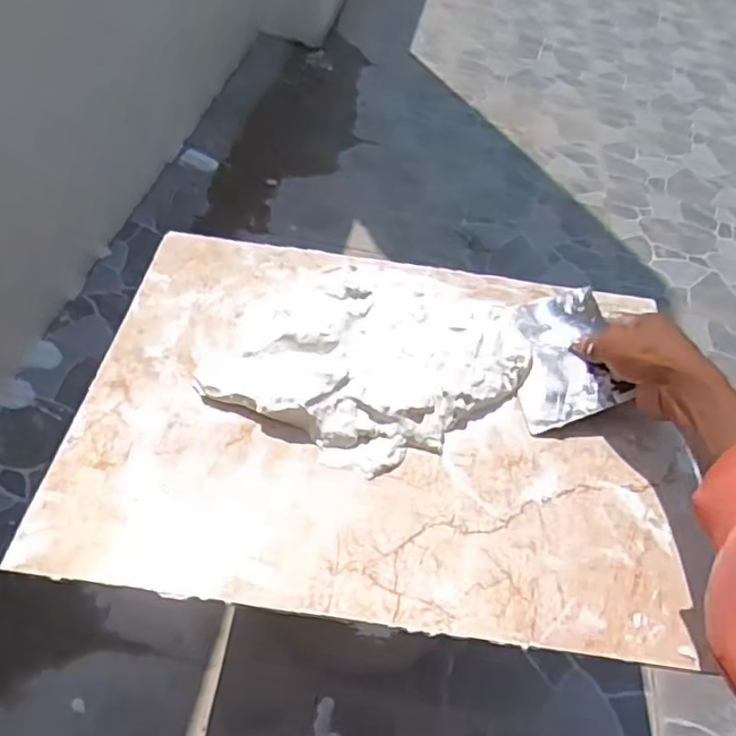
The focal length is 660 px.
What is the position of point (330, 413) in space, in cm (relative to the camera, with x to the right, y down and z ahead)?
(-3.0, 3.6, 51.8)

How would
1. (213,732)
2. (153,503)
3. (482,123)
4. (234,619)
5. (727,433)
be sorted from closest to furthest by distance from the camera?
(727,433), (153,503), (213,732), (234,619), (482,123)

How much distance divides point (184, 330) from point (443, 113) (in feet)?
4.043

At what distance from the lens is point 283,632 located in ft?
2.529

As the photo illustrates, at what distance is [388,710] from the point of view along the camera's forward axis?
74.5cm

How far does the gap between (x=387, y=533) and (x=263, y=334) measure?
0.655ft

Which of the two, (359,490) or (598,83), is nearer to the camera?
(359,490)

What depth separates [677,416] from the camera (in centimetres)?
46.4

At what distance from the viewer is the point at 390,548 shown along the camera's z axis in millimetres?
468

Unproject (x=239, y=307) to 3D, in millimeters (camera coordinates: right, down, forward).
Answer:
(-119, -56, 606)

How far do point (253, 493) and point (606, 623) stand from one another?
264mm

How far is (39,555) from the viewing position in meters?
0.443

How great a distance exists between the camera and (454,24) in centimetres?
199.0

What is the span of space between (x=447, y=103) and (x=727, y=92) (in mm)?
819

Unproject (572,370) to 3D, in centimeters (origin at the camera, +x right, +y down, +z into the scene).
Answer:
(17.8, 0.2, 57.1)

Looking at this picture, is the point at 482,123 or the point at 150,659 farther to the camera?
the point at 482,123

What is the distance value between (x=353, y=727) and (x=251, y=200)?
976mm

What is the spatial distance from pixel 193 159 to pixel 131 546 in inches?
42.79

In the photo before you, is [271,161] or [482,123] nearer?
[271,161]

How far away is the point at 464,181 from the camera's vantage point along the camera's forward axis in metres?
1.425

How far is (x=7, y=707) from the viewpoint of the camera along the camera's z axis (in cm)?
70.6

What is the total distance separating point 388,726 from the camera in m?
0.736

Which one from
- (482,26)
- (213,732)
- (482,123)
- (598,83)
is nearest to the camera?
(213,732)
